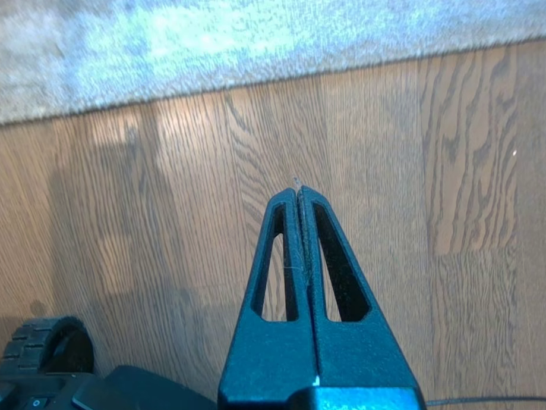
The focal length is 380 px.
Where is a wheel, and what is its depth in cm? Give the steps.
Pixel: (49, 347)
Edges: (5, 347), (92, 344)
Span in pixels = sqrt((92 - 5)**2 + (347 - 344)**2) = 87 px
Real span ~ 11.3 cm
Distance = focal length * real span / span in pixels = 380 * 11.3 / 87 = 49.4 cm
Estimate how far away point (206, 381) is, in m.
0.600
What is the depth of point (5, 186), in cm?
53.7
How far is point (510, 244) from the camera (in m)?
0.536
